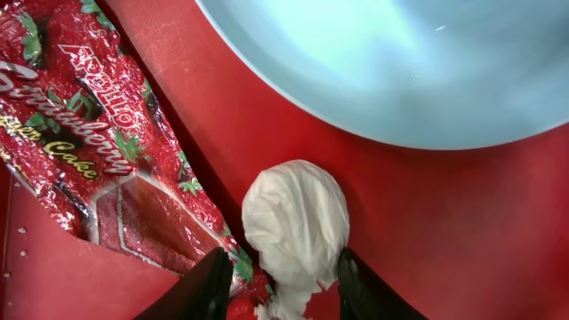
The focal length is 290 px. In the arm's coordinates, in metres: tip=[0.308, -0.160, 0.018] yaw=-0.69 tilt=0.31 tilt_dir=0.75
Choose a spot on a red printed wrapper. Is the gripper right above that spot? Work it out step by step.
Red printed wrapper: at (90, 146)
Where the gripper would land: (282, 260)
Error right in the picture ≈ -0.069 m
Error up in the picture ≈ 0.036 m
Picture right, in the arm's axes = (cos(yaw), sin(yaw)) = (cos(-0.69), sin(-0.69)) = (0.771, -0.637)
Picture up, in the arm's axes = (-sin(yaw), cos(yaw)) = (0.637, 0.771)
Move = error right · picture right + error up · picture up = -0.069 · (0.771, -0.637) + 0.036 · (0.637, 0.771) = (-0.030, 0.072) m
New position = tip + move = (0.308, -0.160) + (-0.030, 0.072) = (0.278, -0.088) m
Length of the move = √((-0.030)² + 0.072²) = 0.078 m
Lined up (within 0.02 m)? 0.078 ≥ 0.02, so no
